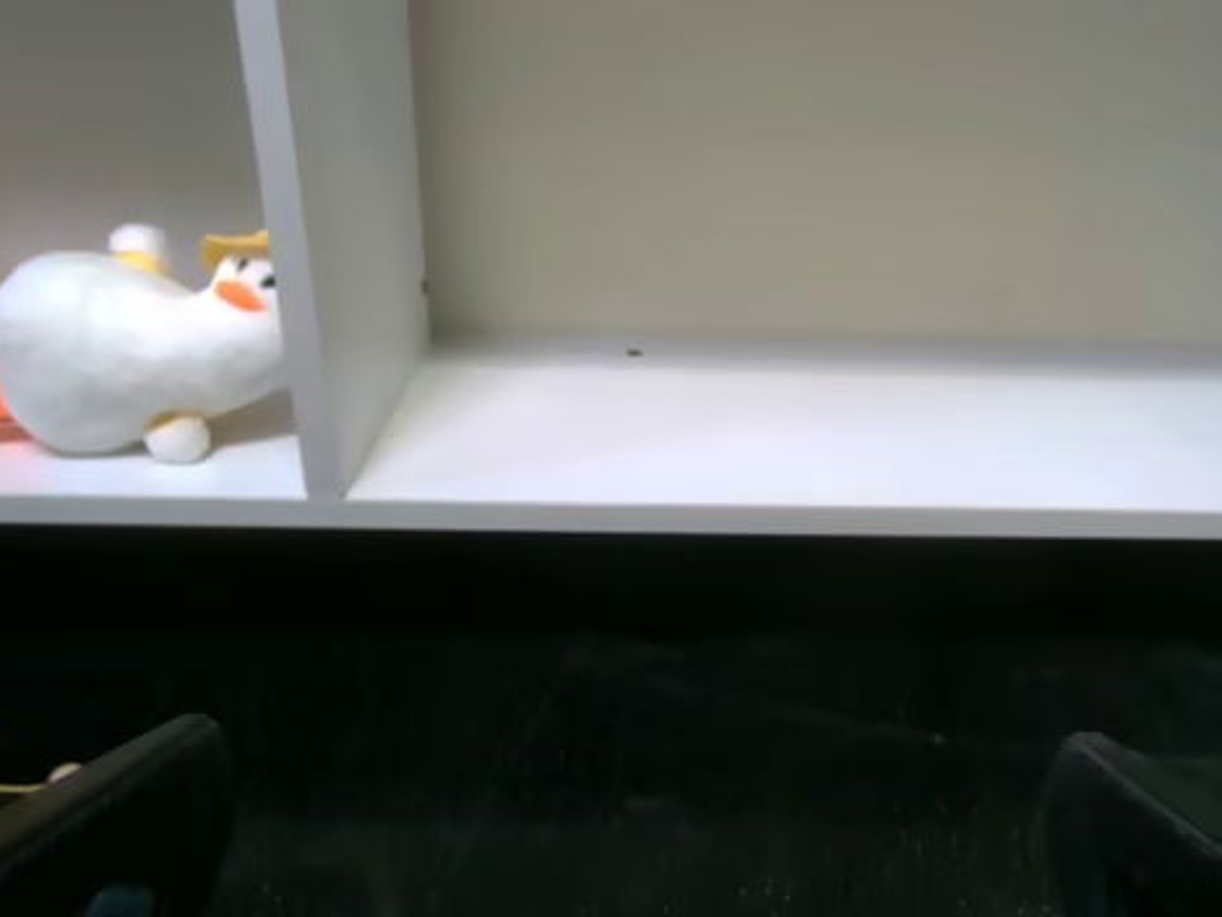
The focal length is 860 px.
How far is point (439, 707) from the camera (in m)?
0.354
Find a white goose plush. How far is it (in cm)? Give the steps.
Location: (126, 355)
Opposite edges: (62, 452), (66, 254)
Size in the image = √((66 − 62)² + (452 − 254)²) = 198 px
Physical size ≈ 7.7 cm
Depth = focal length × physical size / size in the image = 860 × 7.7 / 198 = 33.4 cm
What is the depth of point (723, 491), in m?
0.325
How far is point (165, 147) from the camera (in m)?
0.426
